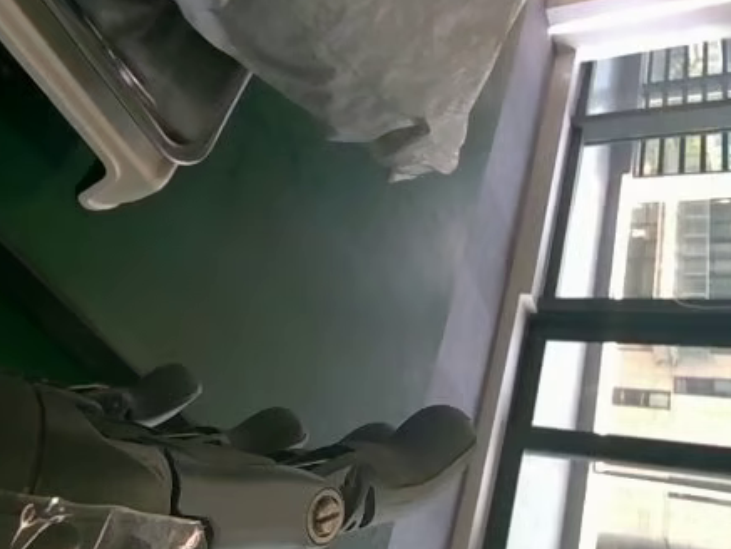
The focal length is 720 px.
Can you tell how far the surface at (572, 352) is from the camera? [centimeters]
261 cm
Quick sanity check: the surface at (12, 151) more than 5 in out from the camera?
yes
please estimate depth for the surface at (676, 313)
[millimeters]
2467 mm
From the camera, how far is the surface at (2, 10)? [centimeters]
21 cm
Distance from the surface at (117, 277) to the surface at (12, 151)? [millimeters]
80 mm
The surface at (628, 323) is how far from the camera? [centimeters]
253 cm
